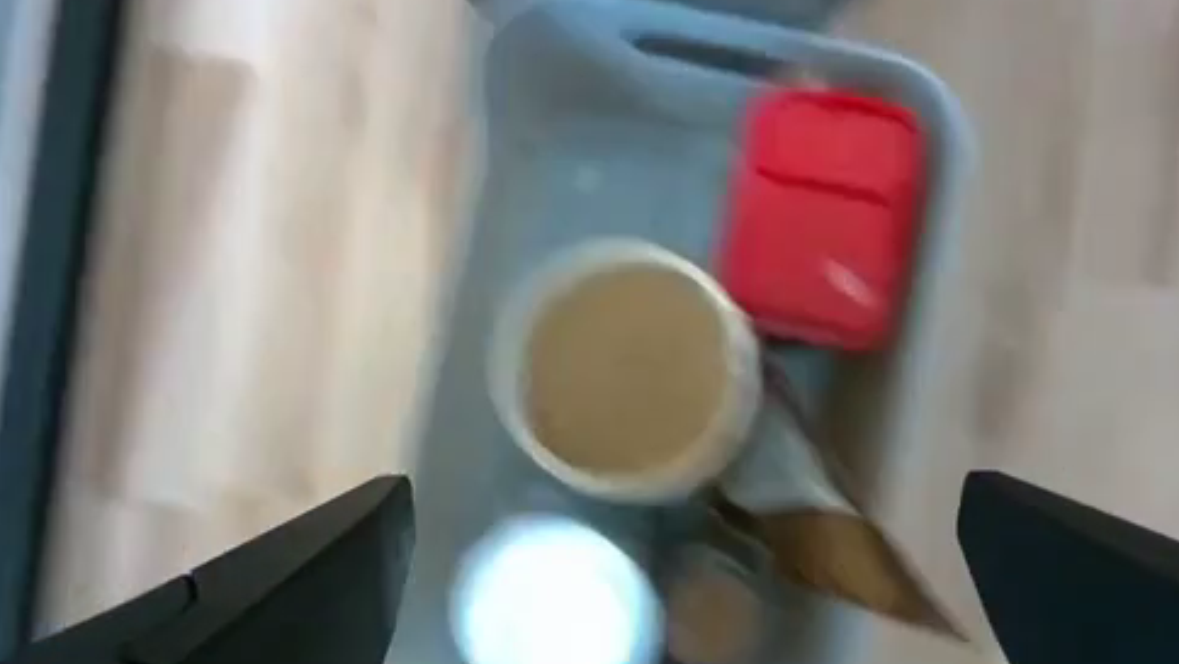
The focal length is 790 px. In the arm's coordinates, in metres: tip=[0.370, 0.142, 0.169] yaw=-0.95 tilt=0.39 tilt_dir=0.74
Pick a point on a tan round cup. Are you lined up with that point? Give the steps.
Tan round cup: at (625, 378)
Where the gripper would land: (678, 463)
Gap right in the picture ≈ -0.012 m
Gap up in the picture ≈ 0.020 m
Picture right, in the arm's axes = (cos(yaw), sin(yaw)) = (cos(-0.95), sin(-0.95)) = (0.582, -0.813)
Picture up, in the arm's axes = (-sin(yaw), cos(yaw)) = (0.813, 0.582)
Move = gap right * picture right + gap up * picture up = -0.012 * (0.582, -0.813) + 0.020 * (0.813, 0.582) = (0.009, 0.021) m
Target = tip + move = (0.370, 0.142) + (0.009, 0.021) = (0.379, 0.163) m
Length of the move = sqrt(0.009^2 + 0.021^2) = 0.023 m
Lined up (within 0.02 m)? 0.023 >= 0.02, so no
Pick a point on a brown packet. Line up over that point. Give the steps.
Brown packet: at (835, 548)
Where the gripper would land: (678, 463)
Gap right in the picture ≈ 0.040 m
Gap up in the picture ≈ -0.024 m
Picture right, in the arm's axes = (cos(yaw), sin(yaw)) = (cos(-0.95), sin(-0.95)) = (0.582, -0.813)
Picture up, in the arm's axes = (-sin(yaw), cos(yaw)) = (0.813, 0.582)
Move = gap right * picture right + gap up * picture up = 0.040 * (0.582, -0.813) + (-0.024) * (0.813, 0.582) = (0.004, -0.046) m
Target = tip + move = (0.370, 0.142) + (0.004, -0.046) = (0.374, 0.096) m
Length of the move = sqrt(0.004^2 + (-0.046)^2) = 0.046 m
Already lined up (within 0.02 m)? 0.046 >= 0.02, so no
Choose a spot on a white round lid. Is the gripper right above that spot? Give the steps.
White round lid: at (548, 616)
Where the gripper would land: (678, 463)
Gap right in the picture ≈ -0.030 m
Gap up in the picture ≈ -0.034 m
Picture right, in the arm's axes = (cos(yaw), sin(yaw)) = (cos(-0.95), sin(-0.95)) = (0.582, -0.813)
Picture up, in the arm's axes = (-sin(yaw), cos(yaw)) = (0.813, 0.582)
Move = gap right * picture right + gap up * picture up = -0.030 * (0.582, -0.813) + (-0.034) * (0.813, 0.582) = (-0.045, 0.005) m
Target = tip + move = (0.370, 0.142) + (-0.045, 0.005) = (0.325, 0.147) m
Length of the move = sqrt((-0.045)^2 + 0.005^2) = 0.045 m
Lined up (within 0.02 m)? 0.045 >= 0.02, so no
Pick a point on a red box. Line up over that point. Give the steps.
Red box: at (818, 210)
Where the gripper would land: (678, 463)
Gap right in the picture ≈ 0.037 m
Gap up in the picture ≈ 0.063 m
Picture right, in the arm's axes = (cos(yaw), sin(yaw)) = (cos(-0.95), sin(-0.95)) = (0.582, -0.813)
Picture up, in the arm's axes = (-sin(yaw), cos(yaw)) = (0.813, 0.582)
Move = gap right * picture right + gap up * picture up = 0.037 * (0.582, -0.813) + 0.063 * (0.813, 0.582) = (0.073, 0.007) m
Target = tip + move = (0.370, 0.142) + (0.073, 0.007) = (0.443, 0.149) m
Length of the move = sqrt(0.073^2 + 0.007^2) = 0.073 m
Already lined up (within 0.02 m)? 0.073 >= 0.02, so no
